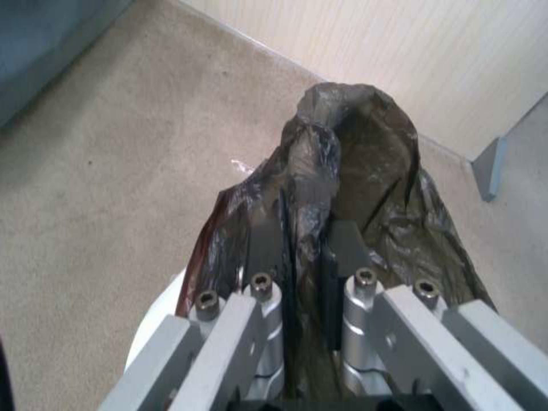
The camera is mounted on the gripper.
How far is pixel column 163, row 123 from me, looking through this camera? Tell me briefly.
Approximately 24.3 inches.
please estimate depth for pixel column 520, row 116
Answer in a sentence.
That's 34.6 inches.
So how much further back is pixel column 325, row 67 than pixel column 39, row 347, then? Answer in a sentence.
Pixel column 325, row 67 sits 21.3 inches further back.
